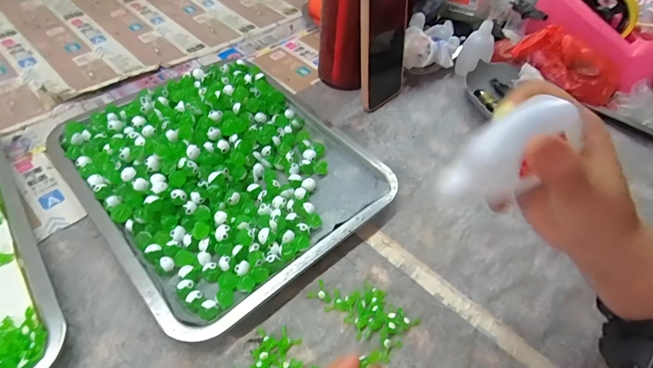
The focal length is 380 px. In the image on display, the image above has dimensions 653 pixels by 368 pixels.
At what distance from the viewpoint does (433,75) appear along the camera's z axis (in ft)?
1.80

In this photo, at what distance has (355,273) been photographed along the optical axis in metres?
0.35

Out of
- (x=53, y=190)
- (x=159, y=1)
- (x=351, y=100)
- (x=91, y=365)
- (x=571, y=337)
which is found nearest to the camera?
(x=91, y=365)

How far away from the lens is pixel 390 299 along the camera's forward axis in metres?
0.34

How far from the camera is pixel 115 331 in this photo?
11.93 inches

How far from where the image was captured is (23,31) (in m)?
0.56

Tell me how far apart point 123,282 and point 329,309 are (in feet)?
0.58

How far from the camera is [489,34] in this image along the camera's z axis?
52.5cm

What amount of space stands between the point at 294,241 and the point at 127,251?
145 mm

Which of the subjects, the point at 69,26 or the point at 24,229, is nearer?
the point at 24,229

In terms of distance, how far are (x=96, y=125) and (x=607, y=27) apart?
0.67 metres

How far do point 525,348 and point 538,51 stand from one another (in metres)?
0.40

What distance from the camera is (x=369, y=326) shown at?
1.033 ft

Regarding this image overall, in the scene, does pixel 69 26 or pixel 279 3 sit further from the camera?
pixel 279 3

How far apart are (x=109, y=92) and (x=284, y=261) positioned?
0.34 m

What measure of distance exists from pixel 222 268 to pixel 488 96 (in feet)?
1.34

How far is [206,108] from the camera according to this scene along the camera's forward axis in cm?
41.3

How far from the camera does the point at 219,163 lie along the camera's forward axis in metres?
0.39

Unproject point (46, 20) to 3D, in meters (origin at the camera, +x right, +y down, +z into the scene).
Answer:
(-0.430, -0.250, 0.584)

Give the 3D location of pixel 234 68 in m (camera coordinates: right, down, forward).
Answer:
(-0.118, -0.147, 0.487)

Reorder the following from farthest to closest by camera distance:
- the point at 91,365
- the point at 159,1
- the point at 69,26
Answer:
the point at 159,1, the point at 69,26, the point at 91,365

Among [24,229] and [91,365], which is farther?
[24,229]

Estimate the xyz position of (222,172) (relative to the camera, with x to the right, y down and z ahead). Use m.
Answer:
(-0.104, -0.011, 0.378)
